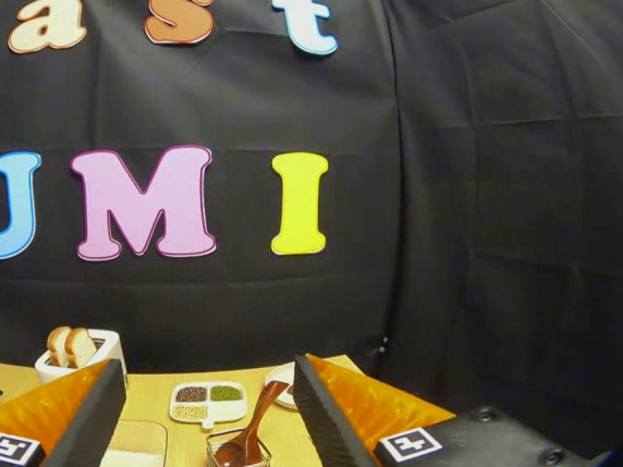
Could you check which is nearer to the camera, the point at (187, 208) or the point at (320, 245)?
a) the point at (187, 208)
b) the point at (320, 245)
a
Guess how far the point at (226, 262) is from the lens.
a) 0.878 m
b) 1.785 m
a
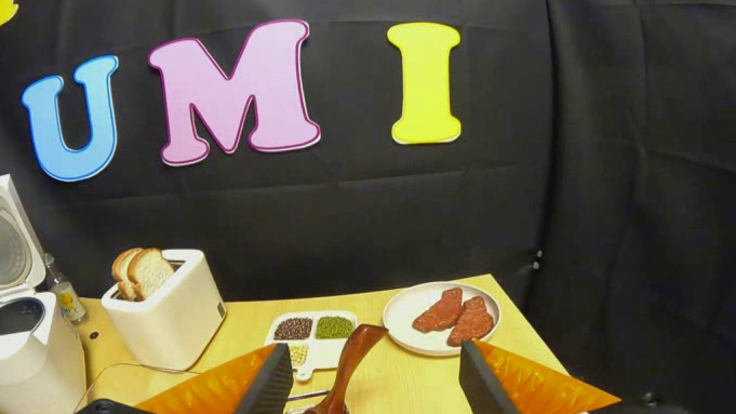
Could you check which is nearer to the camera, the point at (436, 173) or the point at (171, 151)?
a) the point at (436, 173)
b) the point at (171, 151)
b
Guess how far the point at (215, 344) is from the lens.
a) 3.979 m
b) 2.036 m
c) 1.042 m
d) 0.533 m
d
